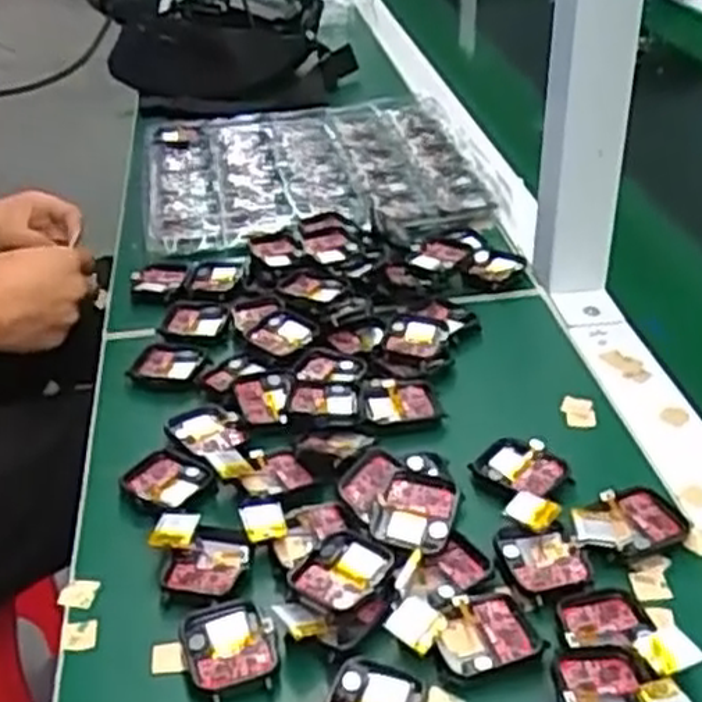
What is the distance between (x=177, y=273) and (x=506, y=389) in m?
0.257

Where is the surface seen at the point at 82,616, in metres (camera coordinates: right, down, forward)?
(-0.121, 0.120, 0.436)

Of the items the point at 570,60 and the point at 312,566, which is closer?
the point at 312,566

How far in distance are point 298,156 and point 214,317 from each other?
259mm

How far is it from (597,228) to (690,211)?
118.1 centimetres

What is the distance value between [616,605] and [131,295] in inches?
15.64

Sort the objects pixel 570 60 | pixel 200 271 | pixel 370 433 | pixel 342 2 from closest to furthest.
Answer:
pixel 370 433 → pixel 570 60 → pixel 200 271 → pixel 342 2

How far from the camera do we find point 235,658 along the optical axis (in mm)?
407

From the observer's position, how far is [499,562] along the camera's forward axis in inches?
17.75

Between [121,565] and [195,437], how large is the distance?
0.090m

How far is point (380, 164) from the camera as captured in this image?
2.714 ft

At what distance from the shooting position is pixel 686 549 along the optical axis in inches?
18.16

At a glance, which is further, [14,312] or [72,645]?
[14,312]

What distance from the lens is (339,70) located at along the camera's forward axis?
1045 mm

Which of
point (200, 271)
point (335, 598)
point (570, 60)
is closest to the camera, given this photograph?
point (335, 598)

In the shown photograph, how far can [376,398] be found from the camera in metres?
0.555

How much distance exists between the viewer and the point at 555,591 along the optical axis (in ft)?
1.420

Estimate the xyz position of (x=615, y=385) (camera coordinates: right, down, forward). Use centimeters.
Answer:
(15.7, 2.0, 57.9)

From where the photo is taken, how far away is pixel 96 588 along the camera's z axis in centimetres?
45.3

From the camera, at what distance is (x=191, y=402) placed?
564 millimetres

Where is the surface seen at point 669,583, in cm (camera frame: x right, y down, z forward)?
(14.5, 10.5, 44.8)

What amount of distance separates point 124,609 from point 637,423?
29.5 cm
